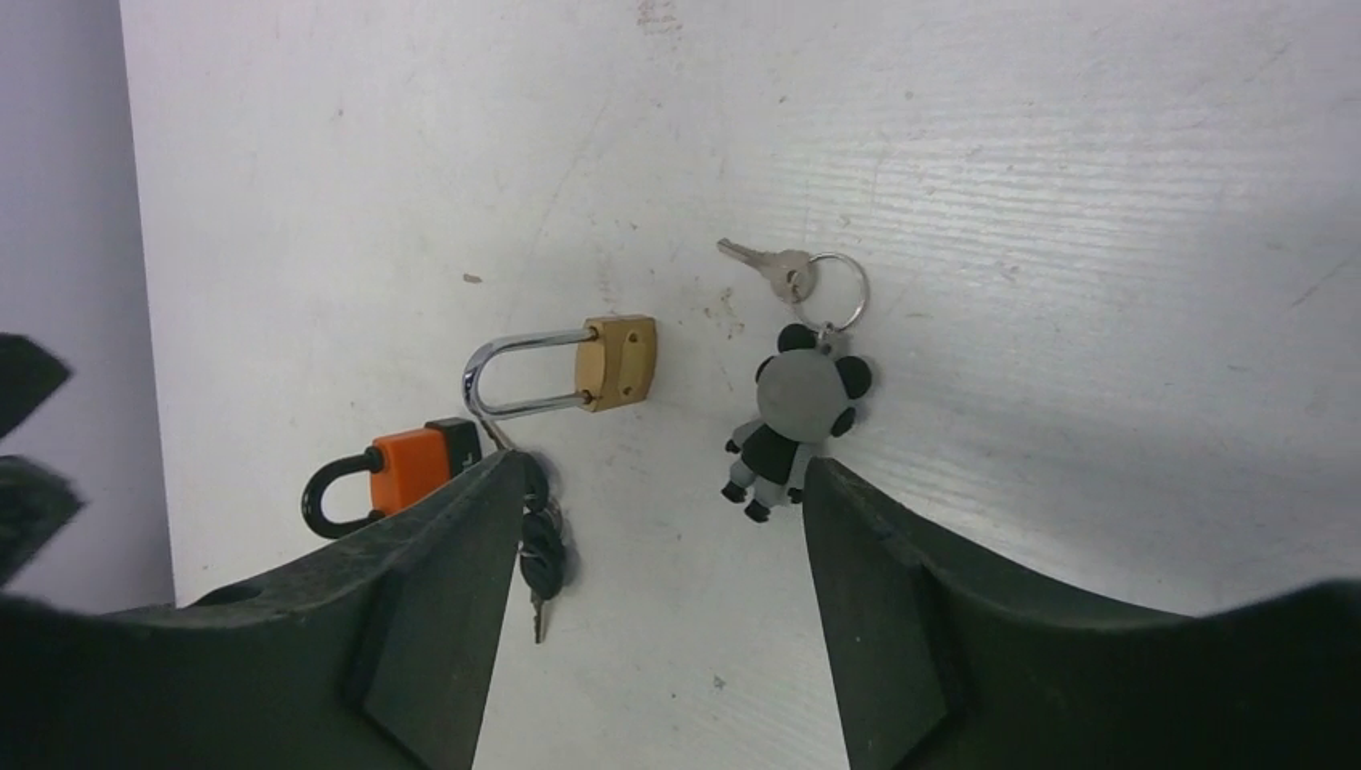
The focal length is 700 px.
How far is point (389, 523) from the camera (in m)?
0.102
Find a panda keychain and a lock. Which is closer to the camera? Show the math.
Panda keychain: pixel (814, 380), depth ≈ 19.2 cm
Lock: pixel (617, 337), depth ≈ 22.4 cm
Comparison: 19.2 < 22.4
Closer to the camera: panda keychain
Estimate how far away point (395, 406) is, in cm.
34.1
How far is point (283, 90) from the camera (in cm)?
36.7
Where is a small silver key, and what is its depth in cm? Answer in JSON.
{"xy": [787, 268], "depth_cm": 20.4}
